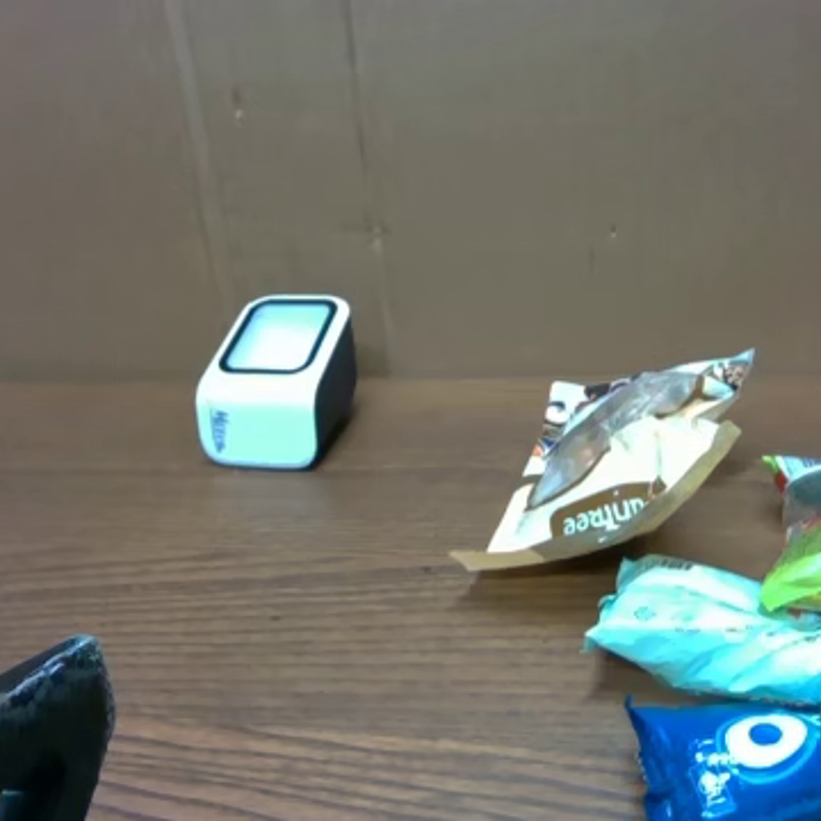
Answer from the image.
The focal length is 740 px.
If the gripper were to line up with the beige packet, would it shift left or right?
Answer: Right.
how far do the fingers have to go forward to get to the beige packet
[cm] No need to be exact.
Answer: 29 centimeters.
